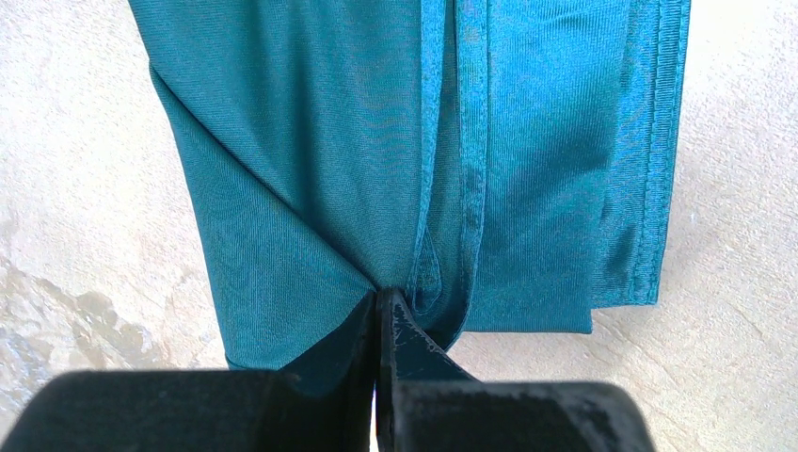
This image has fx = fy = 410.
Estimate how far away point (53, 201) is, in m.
0.156
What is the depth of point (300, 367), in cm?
8.1
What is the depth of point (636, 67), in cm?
11.0
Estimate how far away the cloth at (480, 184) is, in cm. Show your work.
True size: about 15.2 cm
Opposite edges: (187, 184), (671, 184)
Size in pixels = 671 - 187 = 484 px
Depth = focal length * true size / size in pixels = 410 * 15.2 / 484 = 12.9 cm
